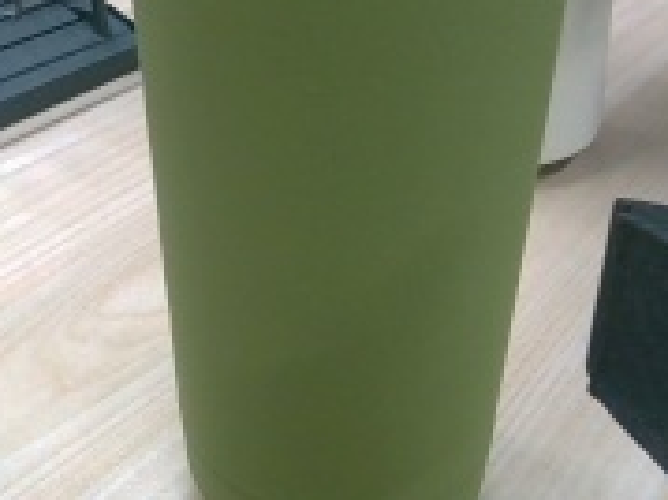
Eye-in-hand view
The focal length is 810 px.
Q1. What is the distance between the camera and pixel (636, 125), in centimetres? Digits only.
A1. 36.3

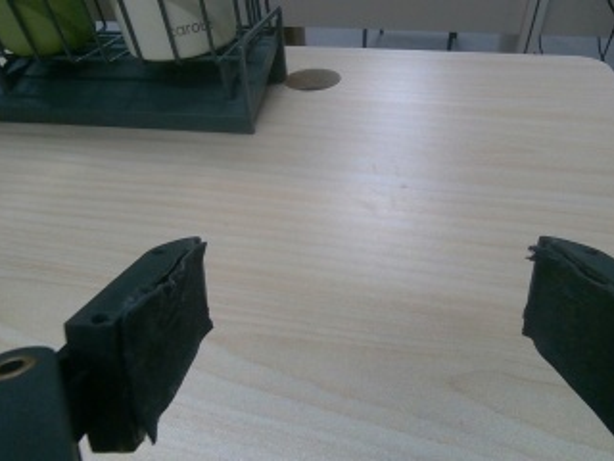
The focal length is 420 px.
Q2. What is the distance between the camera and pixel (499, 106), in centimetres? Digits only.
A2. 31.7

